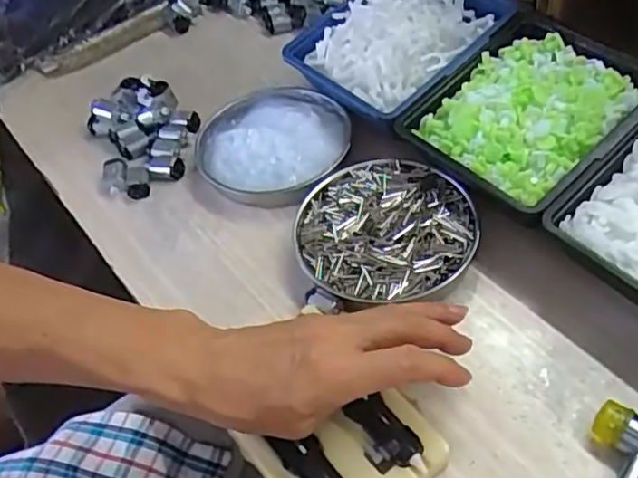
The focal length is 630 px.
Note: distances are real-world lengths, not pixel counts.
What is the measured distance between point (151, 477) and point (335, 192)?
0.840ft

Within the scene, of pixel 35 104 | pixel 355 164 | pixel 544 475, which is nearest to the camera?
pixel 544 475

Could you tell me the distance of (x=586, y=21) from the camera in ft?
1.82

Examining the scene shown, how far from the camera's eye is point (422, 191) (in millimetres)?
484

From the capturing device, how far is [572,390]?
0.39m

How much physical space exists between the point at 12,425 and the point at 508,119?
68.2 centimetres

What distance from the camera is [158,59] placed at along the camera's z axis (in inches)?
27.32

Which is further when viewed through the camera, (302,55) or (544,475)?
(302,55)

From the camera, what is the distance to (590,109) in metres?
0.44

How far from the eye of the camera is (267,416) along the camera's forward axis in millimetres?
338

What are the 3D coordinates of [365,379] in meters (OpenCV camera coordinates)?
(0.026, 0.076, 0.338)

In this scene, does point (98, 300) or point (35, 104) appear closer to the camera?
point (98, 300)

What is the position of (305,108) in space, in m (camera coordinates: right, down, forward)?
(-0.010, -0.118, 0.575)

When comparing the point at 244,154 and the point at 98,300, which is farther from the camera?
the point at 244,154

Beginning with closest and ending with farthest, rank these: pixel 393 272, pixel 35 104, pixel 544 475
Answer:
pixel 544 475, pixel 393 272, pixel 35 104

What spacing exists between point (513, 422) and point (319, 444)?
122 millimetres

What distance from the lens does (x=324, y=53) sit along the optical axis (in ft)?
1.85

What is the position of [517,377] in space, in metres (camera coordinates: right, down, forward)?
(0.131, 0.091, 0.399)

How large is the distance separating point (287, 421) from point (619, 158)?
0.28m

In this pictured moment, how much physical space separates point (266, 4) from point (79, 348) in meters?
0.50

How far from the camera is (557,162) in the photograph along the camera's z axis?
0.44 meters

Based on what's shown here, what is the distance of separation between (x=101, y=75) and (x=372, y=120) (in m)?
0.33

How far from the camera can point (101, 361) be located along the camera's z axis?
34.7 cm
